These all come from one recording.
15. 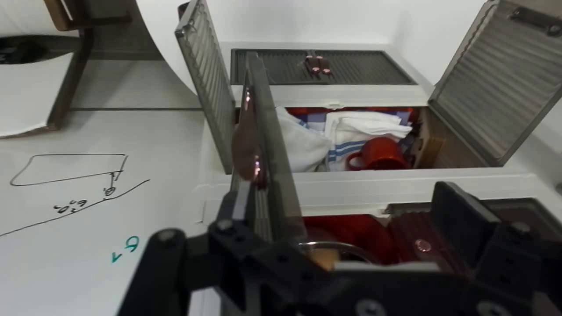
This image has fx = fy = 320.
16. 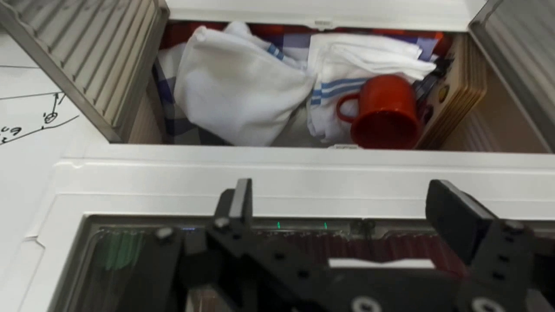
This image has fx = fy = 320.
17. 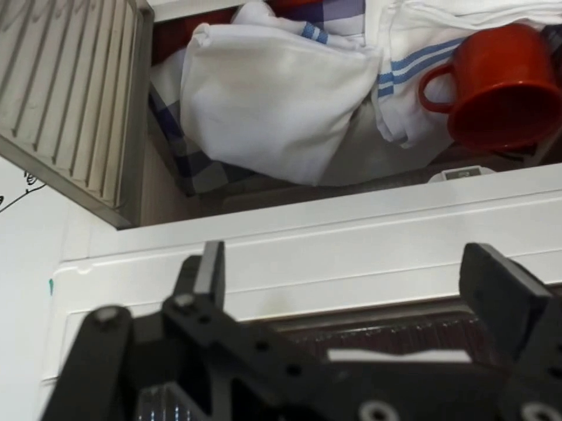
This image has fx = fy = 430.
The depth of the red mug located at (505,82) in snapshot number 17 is 0.346 m.
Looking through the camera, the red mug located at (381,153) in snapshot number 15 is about 0.601 m away.
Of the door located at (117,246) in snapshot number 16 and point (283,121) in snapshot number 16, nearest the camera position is the door located at (117,246) in snapshot number 16.
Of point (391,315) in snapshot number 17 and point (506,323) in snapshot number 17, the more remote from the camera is point (391,315) in snapshot number 17.
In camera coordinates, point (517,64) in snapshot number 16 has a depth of 0.328 m.
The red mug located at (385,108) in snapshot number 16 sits 0.398 m from the camera.
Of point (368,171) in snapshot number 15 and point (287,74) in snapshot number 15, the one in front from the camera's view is point (368,171) in snapshot number 15.
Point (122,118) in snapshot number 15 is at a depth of 1.045 m.
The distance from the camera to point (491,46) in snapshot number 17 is 0.362 m.
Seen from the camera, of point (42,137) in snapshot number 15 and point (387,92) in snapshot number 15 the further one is point (42,137) in snapshot number 15.
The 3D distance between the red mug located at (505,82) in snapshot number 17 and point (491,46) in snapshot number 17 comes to 0.039 m.
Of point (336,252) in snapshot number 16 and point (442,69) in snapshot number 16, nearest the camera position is point (336,252) in snapshot number 16.
